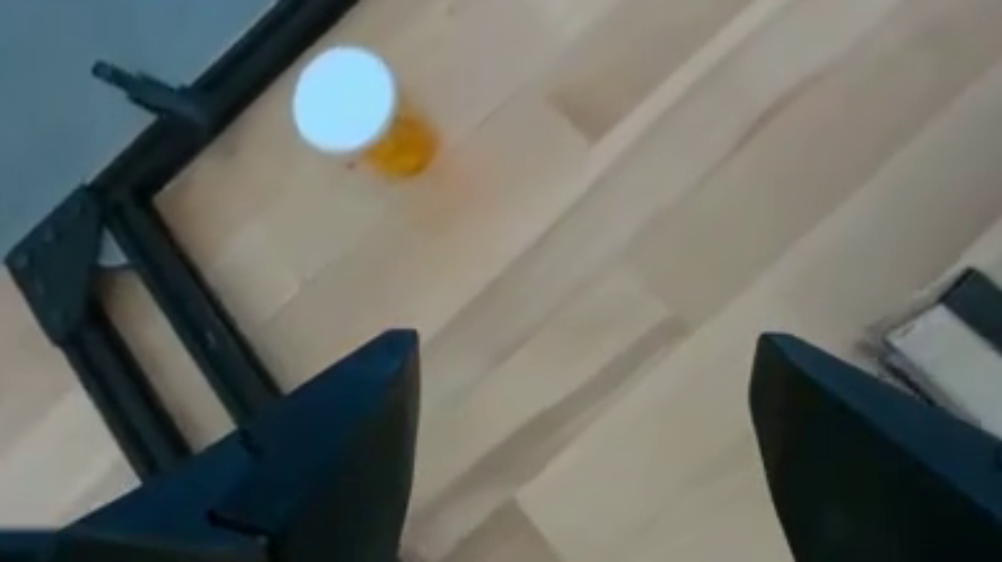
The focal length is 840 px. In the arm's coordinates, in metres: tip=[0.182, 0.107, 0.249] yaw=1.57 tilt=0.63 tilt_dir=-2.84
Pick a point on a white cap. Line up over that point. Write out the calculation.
White cap: pixel (345, 81)
Going straight down, the gripper lands at: (672, 424)
Offset right in the image ≈ -0.126 m
Offset up in the image ≈ 0.140 m
Image right, in the arm's axes = (cos(yaw), sin(yaw)) = (cos(1.57), sin(1.57)) = (0.001, 1.000)
Image up, in the arm's axes = (-sin(yaw), cos(yaw)) = (-1.000, 0.001)
Move = offset right × image right + offset up × image up = -0.126 × (0.001, 1.000) + 0.140 × (-1.000, 0.001) = (-0.140, -0.126) m
Target = tip + move = (0.182, 0.107) + (-0.140, -0.126) = (0.042, -0.019) m
Length of the move = √((-0.140)² + (-0.126)²) = 0.188 m
Lined up before moving (within 0.02 m)? 0.188 ≥ 0.02, so no
